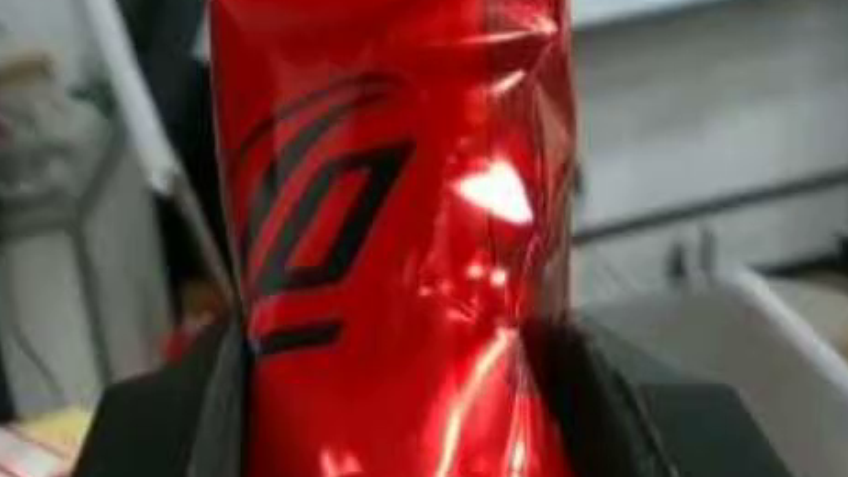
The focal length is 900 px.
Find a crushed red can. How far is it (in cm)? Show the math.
Position in the image: (393, 79)
Edge pixels: (228, 218), (567, 208)
Size in pixels = sqrt((567 - 228)^2 + (218 - 208)^2) = 339 px
Physical size: about 4.7 cm
Depth = focal length * physical size / size in pixels = 900 * 4.7 / 339 = 12.5 cm
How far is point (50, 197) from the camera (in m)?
1.740
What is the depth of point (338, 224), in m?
0.119
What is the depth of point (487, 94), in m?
0.120
